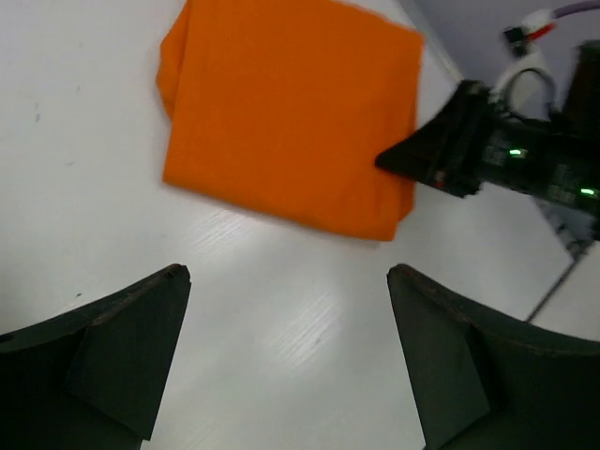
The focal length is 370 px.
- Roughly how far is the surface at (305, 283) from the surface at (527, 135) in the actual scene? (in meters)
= 0.244
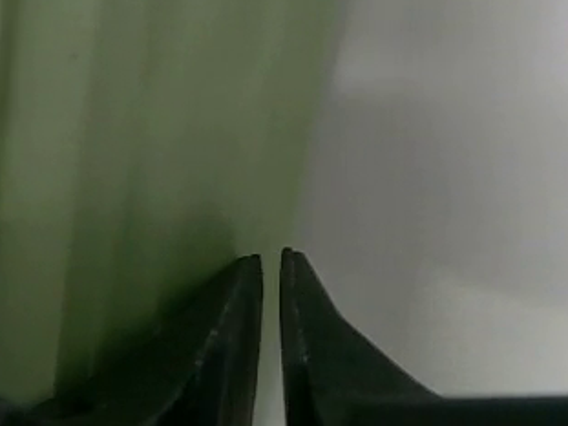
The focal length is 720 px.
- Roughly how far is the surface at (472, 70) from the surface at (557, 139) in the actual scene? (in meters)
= 0.024
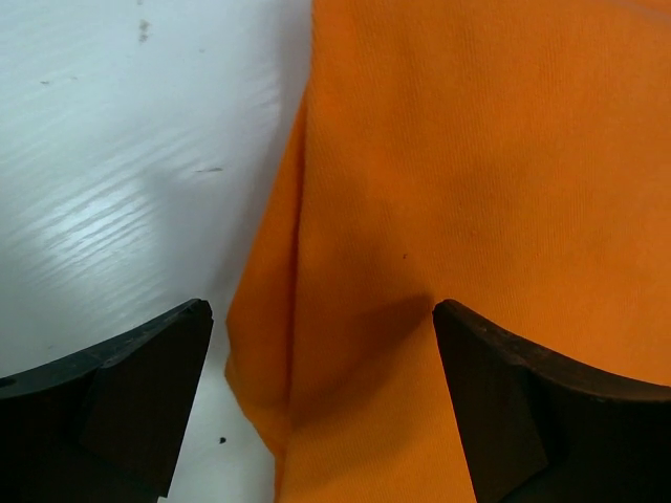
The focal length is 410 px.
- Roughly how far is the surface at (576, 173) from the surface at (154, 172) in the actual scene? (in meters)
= 0.151
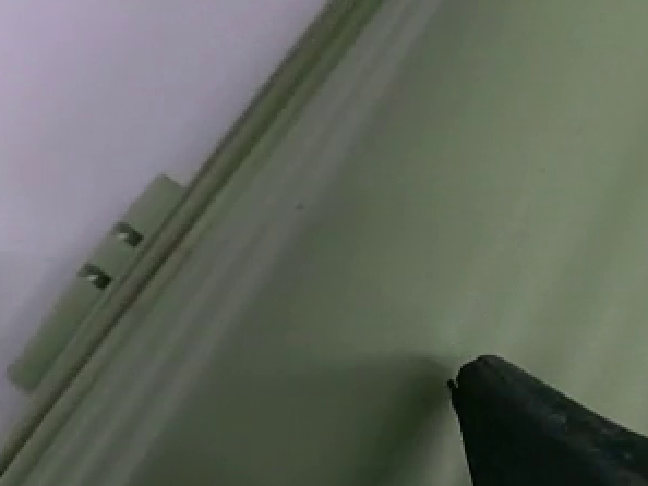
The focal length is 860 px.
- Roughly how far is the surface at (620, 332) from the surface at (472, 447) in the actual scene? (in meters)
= 0.053
